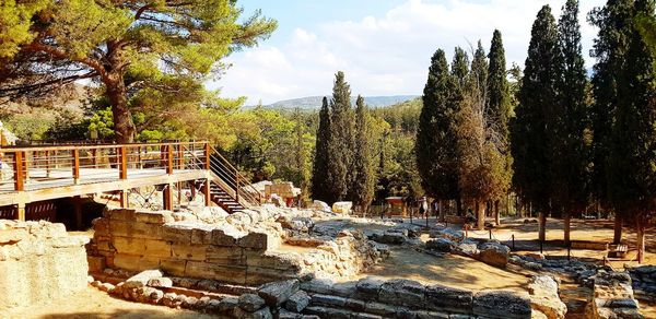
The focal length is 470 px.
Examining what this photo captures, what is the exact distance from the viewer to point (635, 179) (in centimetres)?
1689

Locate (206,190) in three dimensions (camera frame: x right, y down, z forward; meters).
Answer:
(-4.41, 1.13, 17.19)

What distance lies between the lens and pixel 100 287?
404 inches

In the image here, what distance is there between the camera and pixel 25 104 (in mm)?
18375

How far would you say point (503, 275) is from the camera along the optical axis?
12617mm

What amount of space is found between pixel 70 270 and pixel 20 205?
2.18 m

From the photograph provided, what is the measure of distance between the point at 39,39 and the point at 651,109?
20.5 metres

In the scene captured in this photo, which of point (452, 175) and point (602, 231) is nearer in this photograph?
point (602, 231)

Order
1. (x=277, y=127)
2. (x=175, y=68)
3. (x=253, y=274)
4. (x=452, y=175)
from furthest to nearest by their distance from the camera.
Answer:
1. (x=277, y=127)
2. (x=452, y=175)
3. (x=175, y=68)
4. (x=253, y=274)

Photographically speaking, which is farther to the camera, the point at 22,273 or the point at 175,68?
the point at 175,68

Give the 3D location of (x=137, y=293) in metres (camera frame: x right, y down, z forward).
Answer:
(-3.96, 2.78, 9.84)

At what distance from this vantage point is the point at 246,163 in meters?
44.7

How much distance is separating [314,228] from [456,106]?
1504cm

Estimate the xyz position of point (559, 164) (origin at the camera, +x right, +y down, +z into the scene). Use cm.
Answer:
(983, 21, 2017)

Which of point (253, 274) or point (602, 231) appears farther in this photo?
point (602, 231)

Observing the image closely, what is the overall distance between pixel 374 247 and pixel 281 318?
19.8 ft

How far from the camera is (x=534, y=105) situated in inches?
875

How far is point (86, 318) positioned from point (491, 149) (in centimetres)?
2078

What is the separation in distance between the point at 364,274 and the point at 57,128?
24.6 meters

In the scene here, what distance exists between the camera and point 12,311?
8.24 meters

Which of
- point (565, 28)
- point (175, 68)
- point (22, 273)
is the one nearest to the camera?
point (22, 273)

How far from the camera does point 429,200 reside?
39844mm

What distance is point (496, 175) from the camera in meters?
24.0
